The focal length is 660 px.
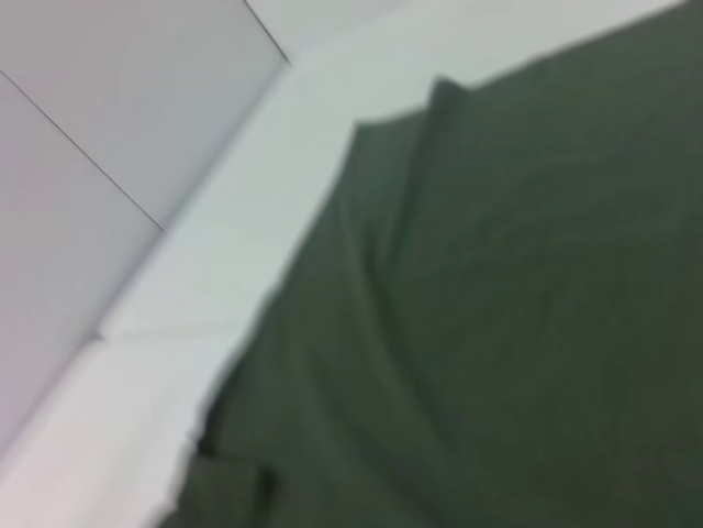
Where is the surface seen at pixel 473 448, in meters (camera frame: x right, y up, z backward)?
(0.063, -0.099, -0.361)

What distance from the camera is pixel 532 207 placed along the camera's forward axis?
47.7cm

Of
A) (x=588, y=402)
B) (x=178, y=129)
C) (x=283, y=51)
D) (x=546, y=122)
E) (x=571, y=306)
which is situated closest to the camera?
(x=588, y=402)

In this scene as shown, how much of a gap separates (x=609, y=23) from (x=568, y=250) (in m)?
0.28

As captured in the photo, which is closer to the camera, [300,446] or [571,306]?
[571,306]

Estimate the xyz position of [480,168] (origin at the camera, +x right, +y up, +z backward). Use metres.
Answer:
(0.102, 0.080, -0.553)

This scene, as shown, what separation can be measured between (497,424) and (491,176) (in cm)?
23.5

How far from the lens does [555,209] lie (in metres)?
0.46

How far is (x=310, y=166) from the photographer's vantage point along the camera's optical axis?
797 mm

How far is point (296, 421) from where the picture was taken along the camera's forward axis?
47.2 centimetres

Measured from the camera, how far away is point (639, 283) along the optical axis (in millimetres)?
372

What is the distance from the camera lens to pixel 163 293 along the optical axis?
32.10 inches

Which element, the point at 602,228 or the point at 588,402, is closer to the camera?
the point at 588,402

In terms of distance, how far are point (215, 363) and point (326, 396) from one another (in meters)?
0.18

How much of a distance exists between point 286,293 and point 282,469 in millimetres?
197

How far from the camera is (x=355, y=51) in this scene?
98.4cm

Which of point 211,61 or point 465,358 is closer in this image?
point 465,358

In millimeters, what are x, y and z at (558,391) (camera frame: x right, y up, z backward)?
(106, -66, -355)

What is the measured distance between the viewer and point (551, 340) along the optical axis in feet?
1.25

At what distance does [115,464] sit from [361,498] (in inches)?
12.43

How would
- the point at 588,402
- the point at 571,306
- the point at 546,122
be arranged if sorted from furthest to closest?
the point at 546,122 > the point at 571,306 > the point at 588,402

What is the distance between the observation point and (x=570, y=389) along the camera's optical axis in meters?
0.35

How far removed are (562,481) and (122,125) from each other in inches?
32.01
